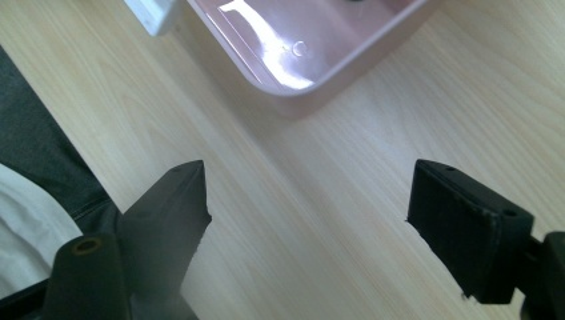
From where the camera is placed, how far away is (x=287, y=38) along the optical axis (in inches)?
10.19

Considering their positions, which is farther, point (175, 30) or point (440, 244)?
point (175, 30)

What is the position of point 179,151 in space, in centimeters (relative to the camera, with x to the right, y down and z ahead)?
(-9.6, -0.8, 27.1)

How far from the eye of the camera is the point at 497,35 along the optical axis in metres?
0.244

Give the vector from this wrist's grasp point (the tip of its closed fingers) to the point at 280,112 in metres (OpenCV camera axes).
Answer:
(-0.010, -0.049, 0.150)

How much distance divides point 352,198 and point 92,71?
0.273 metres

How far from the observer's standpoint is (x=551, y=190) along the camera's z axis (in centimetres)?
24.5

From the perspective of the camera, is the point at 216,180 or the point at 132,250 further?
the point at 216,180

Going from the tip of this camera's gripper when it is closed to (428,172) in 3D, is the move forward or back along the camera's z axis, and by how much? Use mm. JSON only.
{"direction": "back", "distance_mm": 22}

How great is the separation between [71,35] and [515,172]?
425 millimetres

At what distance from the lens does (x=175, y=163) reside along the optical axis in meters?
0.272

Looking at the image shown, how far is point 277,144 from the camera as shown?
0.864 ft

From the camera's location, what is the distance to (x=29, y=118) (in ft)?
1.114

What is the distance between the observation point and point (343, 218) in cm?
26.0

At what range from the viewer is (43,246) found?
1.048ft

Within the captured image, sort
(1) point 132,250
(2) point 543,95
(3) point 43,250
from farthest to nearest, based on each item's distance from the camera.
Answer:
(3) point 43,250, (2) point 543,95, (1) point 132,250

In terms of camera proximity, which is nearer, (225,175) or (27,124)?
(225,175)

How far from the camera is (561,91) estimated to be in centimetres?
24.2

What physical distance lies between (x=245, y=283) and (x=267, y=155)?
0.121 m

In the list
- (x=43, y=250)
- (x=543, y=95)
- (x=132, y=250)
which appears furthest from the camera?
(x=43, y=250)

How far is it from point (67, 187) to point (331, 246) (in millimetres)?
322

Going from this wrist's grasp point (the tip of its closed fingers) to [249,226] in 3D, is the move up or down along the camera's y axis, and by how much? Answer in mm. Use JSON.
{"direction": "down", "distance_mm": 55}

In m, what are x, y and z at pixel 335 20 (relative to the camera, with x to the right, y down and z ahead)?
(0.047, -0.123, 0.254)

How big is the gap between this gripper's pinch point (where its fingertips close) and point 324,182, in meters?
0.152

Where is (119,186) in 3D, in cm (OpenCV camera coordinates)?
(-15.6, 2.5, 27.6)

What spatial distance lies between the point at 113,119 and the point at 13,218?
17.8cm

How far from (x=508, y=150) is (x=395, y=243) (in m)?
0.126
